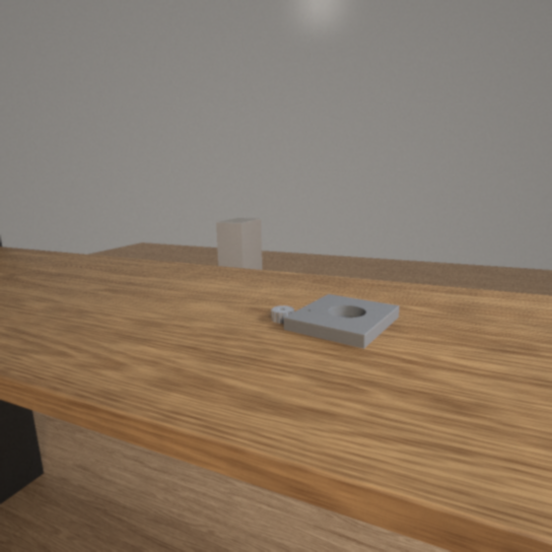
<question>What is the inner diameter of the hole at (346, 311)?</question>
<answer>0.050 m</answer>
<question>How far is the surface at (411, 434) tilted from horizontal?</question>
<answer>0°</answer>
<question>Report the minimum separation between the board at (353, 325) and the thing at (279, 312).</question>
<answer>0.006 m</answer>
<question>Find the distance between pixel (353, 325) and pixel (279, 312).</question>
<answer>0.104 m</answer>
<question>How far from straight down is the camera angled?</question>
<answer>76°</answer>
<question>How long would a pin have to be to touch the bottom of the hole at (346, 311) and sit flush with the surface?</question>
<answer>0.015 m</answer>
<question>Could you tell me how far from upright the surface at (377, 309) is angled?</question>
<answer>90°</answer>
